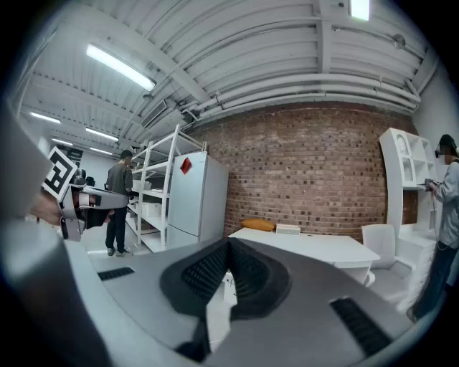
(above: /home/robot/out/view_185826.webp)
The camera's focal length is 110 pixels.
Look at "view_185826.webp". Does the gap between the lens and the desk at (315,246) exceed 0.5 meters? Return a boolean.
true
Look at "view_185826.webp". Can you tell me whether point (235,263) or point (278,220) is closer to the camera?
point (235,263)
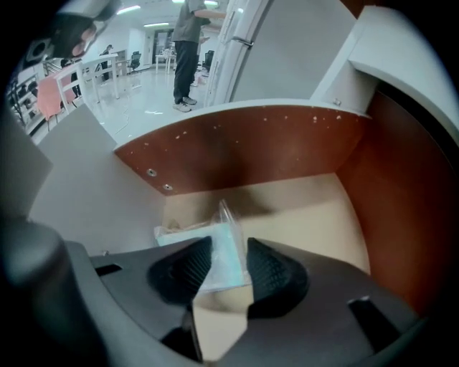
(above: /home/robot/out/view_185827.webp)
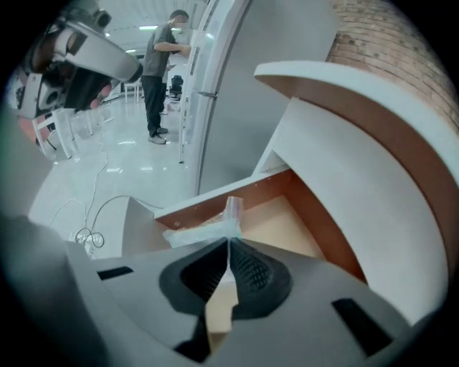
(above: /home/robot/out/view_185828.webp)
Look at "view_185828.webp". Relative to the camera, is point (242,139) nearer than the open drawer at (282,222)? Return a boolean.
false
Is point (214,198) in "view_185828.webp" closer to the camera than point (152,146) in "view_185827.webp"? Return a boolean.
false
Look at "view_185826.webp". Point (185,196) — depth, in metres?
1.112 meters
